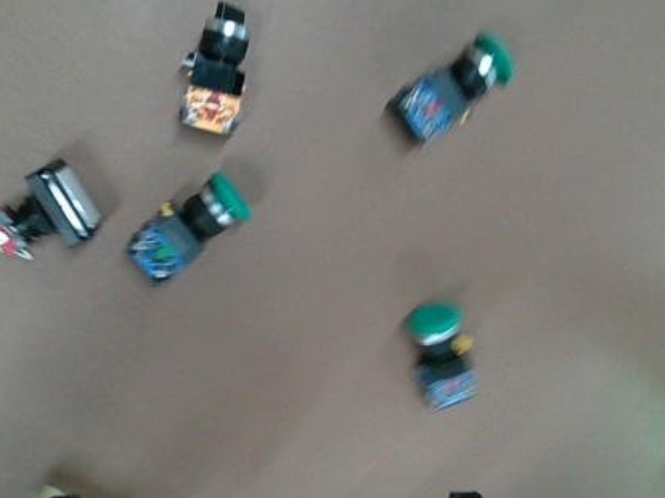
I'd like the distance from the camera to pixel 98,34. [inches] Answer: 14.9 inches.
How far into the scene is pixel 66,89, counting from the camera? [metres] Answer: 0.382 metres.
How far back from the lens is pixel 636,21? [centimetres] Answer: 47.0 centimetres.
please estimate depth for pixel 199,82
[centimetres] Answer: 37.6 centimetres.
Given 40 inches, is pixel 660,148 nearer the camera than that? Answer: Yes.
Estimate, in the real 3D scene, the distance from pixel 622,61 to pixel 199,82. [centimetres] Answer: 31.4 centimetres.
